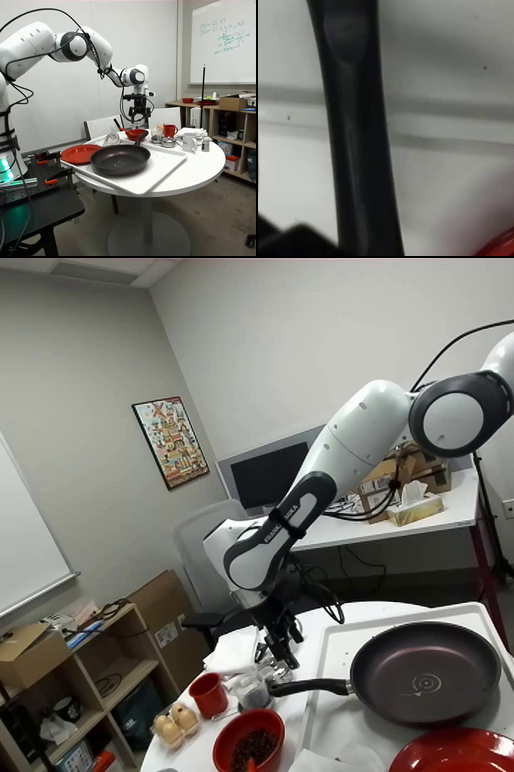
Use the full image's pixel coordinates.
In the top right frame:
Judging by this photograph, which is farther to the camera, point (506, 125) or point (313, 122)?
point (506, 125)

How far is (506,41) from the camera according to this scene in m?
0.32

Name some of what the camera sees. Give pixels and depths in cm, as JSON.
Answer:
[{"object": "pan handle", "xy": [353, 93], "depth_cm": 24.0}]

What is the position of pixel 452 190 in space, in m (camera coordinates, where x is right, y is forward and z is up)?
(0.036, 0.335, -0.035)

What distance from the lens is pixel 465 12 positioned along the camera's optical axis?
1.027 feet

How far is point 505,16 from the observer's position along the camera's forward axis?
316 millimetres

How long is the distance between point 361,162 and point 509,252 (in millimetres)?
92

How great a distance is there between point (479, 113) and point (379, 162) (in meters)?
0.10

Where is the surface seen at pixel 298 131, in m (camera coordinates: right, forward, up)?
(-0.049, 0.316, -0.002)

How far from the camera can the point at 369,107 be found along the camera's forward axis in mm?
243

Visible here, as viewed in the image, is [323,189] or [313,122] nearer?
[313,122]

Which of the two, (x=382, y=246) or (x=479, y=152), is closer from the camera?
(x=382, y=246)

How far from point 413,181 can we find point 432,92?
0.05 metres

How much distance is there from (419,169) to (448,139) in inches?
0.91

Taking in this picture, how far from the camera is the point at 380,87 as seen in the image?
0.25 metres

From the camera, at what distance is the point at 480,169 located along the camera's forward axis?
0.33m

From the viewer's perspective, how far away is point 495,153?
1.091ft

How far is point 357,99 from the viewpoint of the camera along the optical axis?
241mm
